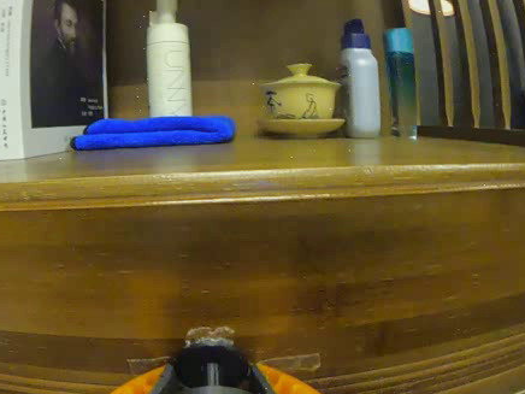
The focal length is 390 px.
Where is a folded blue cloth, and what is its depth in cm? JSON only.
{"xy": [155, 131], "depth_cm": 32.4}
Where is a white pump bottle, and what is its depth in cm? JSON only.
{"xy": [169, 54], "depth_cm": 34.8}
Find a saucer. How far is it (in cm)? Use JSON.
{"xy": [302, 129], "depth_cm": 35.2}
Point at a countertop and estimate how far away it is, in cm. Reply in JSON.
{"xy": [213, 175], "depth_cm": 13.5}
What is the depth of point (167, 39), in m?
0.344
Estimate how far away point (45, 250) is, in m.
0.136
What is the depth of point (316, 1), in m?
0.434
